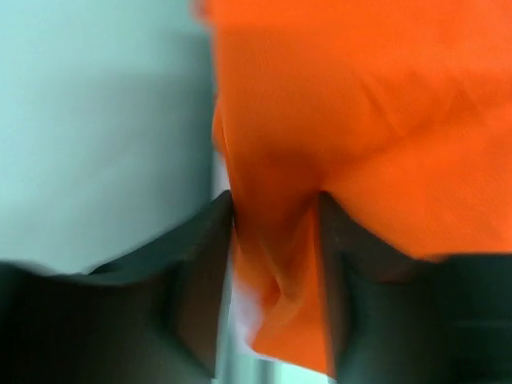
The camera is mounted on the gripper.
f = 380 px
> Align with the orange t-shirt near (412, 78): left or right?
right
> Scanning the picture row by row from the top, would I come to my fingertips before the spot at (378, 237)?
yes
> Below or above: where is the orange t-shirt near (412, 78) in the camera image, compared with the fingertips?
above
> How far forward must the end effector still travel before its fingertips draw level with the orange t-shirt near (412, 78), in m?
0.046 metres
